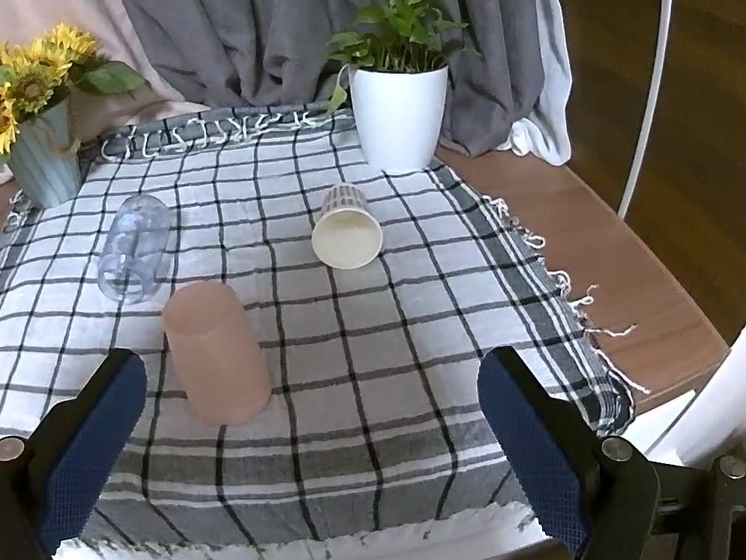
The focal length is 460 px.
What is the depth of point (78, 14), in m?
0.627
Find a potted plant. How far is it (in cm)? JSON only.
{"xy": [399, 51], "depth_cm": 58.9}
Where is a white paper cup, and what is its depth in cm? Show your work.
Position in the image: (349, 237)
Edge pixels: (312, 245), (371, 214)
Span in the image = √((371 - 312)² + (245 - 214)²) = 67 px
Actual span ≈ 7.0 cm
Distance from the camera = focal length · actual span / span in the image = 460 · 7.0 / 67 = 48.1 cm
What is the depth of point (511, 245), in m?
0.503
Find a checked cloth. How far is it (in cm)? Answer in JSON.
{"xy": [373, 434], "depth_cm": 33.7}
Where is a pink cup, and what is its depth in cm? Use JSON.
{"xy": [215, 349], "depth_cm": 31.3}
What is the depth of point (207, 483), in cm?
31.0
